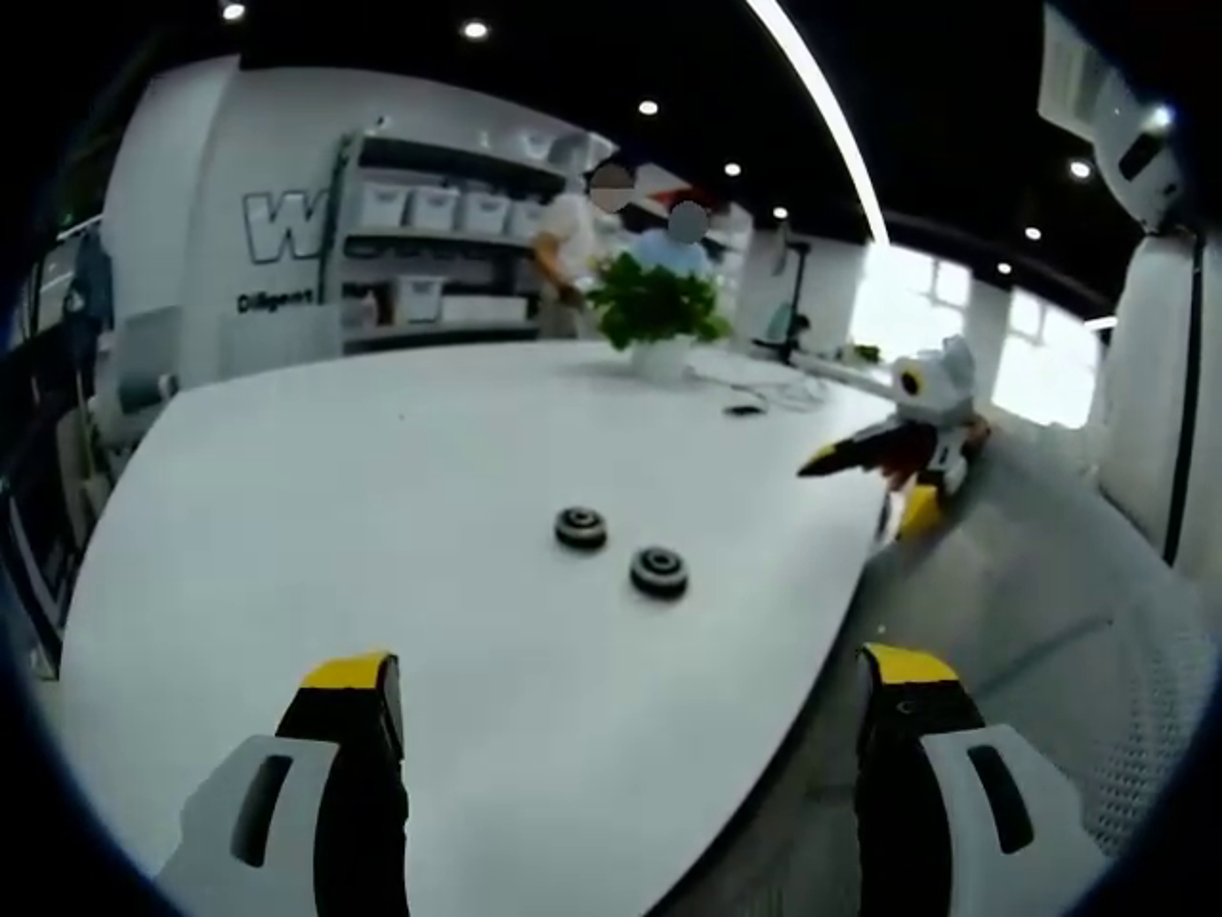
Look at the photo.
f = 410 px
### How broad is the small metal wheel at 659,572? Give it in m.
0.040 m.

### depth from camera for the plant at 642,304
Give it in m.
0.886 m.

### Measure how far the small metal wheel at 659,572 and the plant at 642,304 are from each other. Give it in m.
0.757 m.

